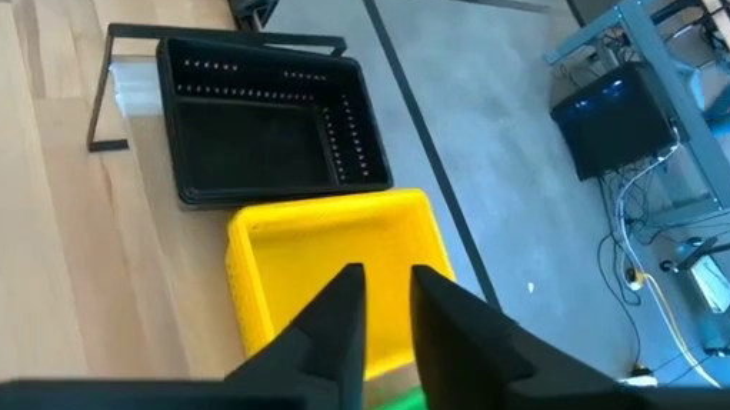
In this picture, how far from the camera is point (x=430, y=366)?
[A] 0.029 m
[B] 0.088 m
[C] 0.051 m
[B] 0.088 m
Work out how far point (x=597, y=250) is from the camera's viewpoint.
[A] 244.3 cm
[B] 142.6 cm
[A] 244.3 cm
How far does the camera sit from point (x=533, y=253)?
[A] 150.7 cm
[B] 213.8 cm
[B] 213.8 cm
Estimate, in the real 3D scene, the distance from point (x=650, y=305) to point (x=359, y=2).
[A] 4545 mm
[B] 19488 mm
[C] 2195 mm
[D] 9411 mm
[C] 2195 mm
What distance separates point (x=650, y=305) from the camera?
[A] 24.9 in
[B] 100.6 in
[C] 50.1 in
[B] 100.6 in
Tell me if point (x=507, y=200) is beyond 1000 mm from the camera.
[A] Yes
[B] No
[A] Yes
